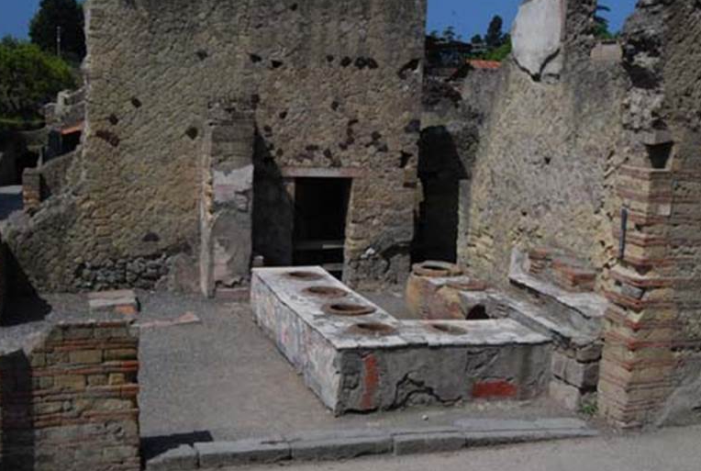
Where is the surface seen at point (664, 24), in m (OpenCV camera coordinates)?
(2.26, -1.52, 6.37)

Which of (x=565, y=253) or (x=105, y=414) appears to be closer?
(x=105, y=414)

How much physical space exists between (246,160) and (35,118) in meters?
29.0

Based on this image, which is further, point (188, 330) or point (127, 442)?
point (188, 330)

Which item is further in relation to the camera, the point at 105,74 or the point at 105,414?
the point at 105,74

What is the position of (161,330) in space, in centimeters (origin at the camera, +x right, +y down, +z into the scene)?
(-207, 103, 929)

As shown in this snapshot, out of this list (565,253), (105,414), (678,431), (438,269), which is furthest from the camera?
(438,269)

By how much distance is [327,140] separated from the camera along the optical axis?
1131cm

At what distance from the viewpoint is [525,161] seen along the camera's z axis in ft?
31.1

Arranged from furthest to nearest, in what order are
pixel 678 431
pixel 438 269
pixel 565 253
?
pixel 438 269
pixel 565 253
pixel 678 431

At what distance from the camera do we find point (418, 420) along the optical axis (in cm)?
678

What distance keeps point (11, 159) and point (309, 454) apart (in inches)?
967

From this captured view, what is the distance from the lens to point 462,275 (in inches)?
392

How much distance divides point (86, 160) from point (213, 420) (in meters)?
4.93

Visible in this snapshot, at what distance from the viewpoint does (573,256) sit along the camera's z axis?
27.8 ft

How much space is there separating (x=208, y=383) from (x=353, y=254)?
4.36 meters

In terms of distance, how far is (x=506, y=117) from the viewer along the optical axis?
986 centimetres

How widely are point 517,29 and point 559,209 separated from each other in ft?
7.22

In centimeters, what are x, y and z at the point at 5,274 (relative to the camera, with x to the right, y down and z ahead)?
(-403, 45, 987)

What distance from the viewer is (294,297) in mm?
8467

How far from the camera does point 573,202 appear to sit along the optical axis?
8603 millimetres

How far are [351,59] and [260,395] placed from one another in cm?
544

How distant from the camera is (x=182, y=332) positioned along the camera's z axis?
9.22 m
